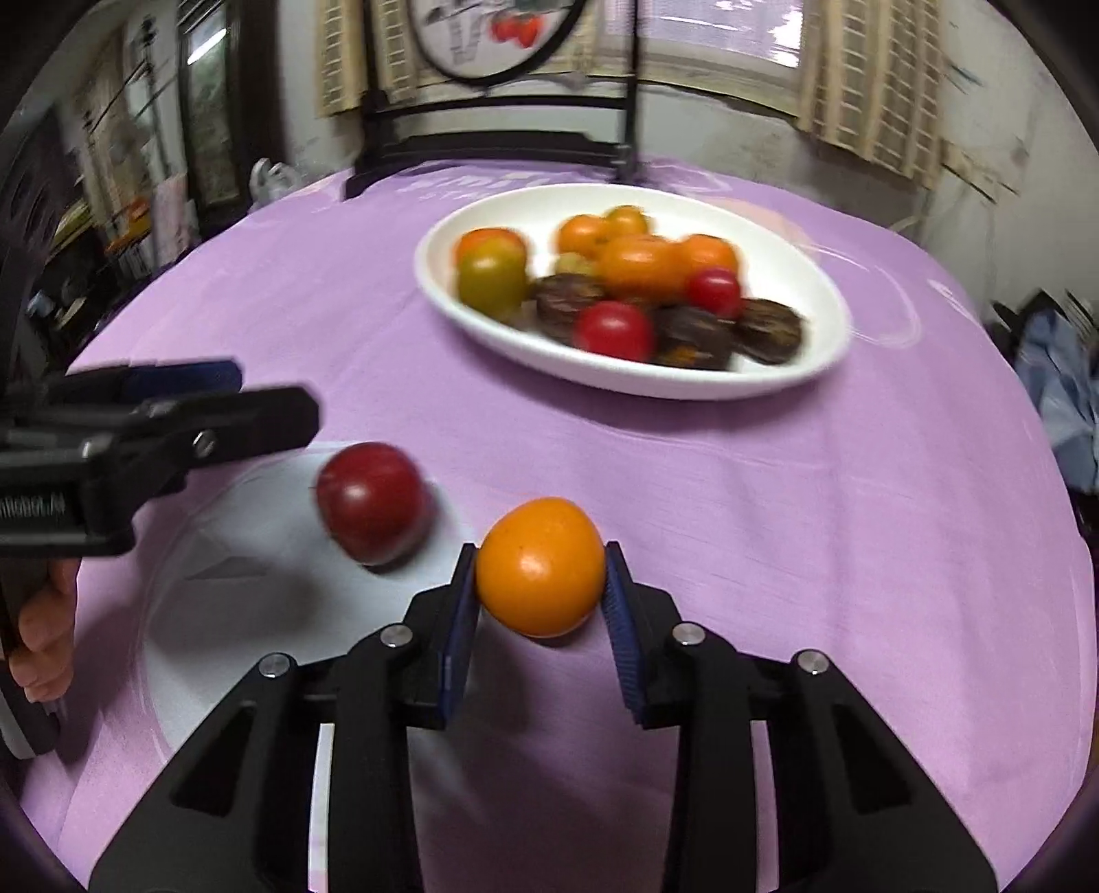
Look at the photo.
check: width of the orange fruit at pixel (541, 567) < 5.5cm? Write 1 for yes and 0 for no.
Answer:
1
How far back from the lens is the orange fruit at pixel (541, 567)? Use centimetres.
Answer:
~9.7cm
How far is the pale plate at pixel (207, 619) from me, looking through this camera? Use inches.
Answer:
~4.4in
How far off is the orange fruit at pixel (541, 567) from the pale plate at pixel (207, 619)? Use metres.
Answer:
~0.132m
